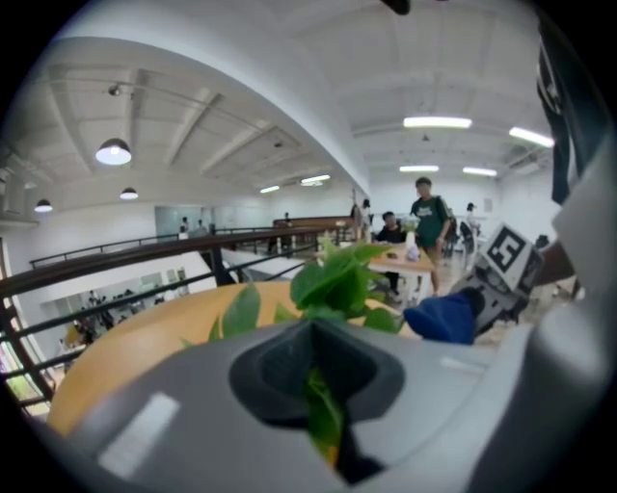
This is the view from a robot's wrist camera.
Tell me the distance from the viewpoint to the spot at (269, 295). In centimeters, please. 61 cm
For this image, determine the depth of the spot at (370, 131). In centimeters, please. 300 cm
Can you tell how far the spot at (350, 145) is from the camera in centimeters? 300 cm
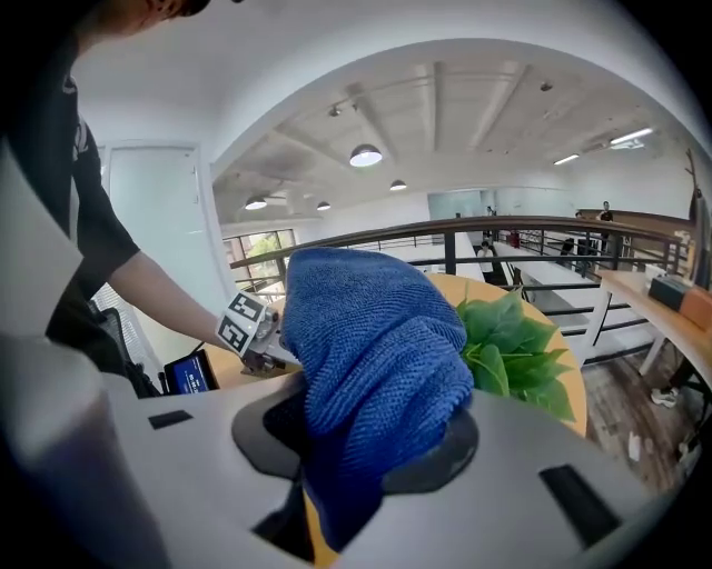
Tell me the distance from the viewpoint to the spot at (245, 311). In centimeters, please. 25 cm
For this image, determine the depth of the spot at (298, 161). In centimeters, please. 386 cm
Can you tell how far the spot at (389, 153) is from the camera in centimeters? 454 cm
